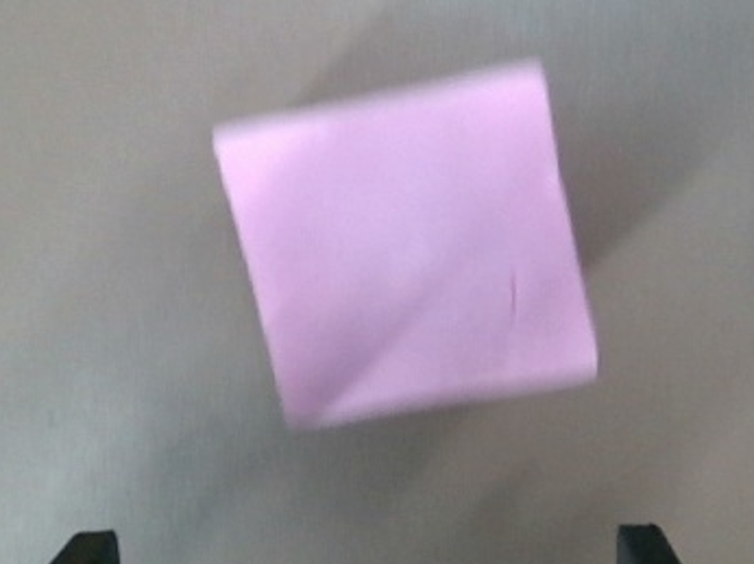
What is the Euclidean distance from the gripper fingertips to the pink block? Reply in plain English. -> The separation between the fingertips and the pink block measures 0.063 m.
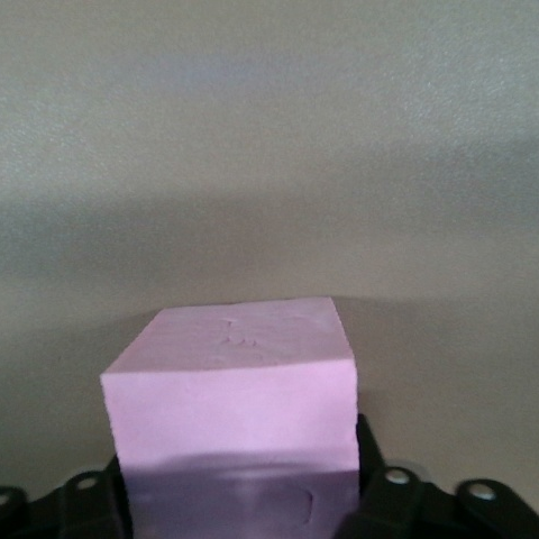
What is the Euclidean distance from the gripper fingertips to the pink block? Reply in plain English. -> The separation between the fingertips and the pink block measures 0.062 m.
